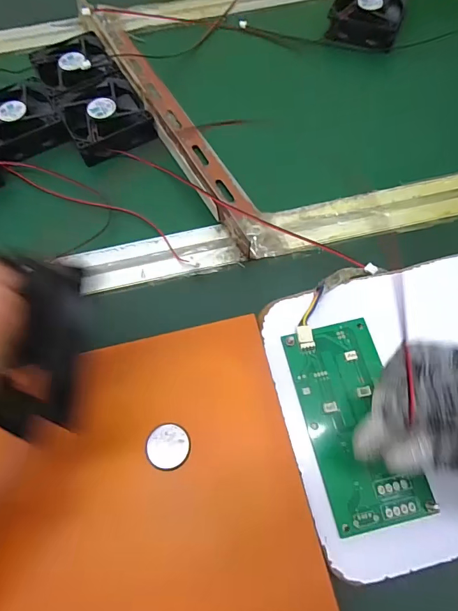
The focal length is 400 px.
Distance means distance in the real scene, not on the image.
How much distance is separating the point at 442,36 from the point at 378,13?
0.316 ft

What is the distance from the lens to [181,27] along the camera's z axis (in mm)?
491

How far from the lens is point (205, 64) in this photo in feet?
1.592

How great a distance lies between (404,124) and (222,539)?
0.553 meters

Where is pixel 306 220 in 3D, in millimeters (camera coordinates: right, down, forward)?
(70, -77, 362)

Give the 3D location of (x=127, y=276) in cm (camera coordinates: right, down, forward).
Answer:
(-8.7, -2.5, 34.2)

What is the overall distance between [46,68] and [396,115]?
441mm

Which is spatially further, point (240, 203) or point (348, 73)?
point (348, 73)

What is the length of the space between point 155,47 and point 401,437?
490 millimetres

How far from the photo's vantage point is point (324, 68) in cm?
51.6

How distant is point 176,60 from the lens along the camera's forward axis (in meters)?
0.469

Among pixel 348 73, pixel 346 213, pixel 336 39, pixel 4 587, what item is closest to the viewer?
pixel 4 587

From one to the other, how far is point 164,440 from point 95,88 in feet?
1.192

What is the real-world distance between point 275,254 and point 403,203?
129mm

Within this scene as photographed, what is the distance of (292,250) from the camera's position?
34.9cm

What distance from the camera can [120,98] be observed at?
1.361 ft

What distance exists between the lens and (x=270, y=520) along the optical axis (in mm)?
258

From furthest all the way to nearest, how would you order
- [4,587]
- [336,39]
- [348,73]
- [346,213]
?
[348,73] > [336,39] > [346,213] > [4,587]

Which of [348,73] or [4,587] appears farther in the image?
[348,73]

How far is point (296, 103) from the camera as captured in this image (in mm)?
536

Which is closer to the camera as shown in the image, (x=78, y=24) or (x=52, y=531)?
(x=52, y=531)

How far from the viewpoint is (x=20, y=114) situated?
15.84 inches

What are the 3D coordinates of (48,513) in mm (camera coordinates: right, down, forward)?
(-107, 124, 237)
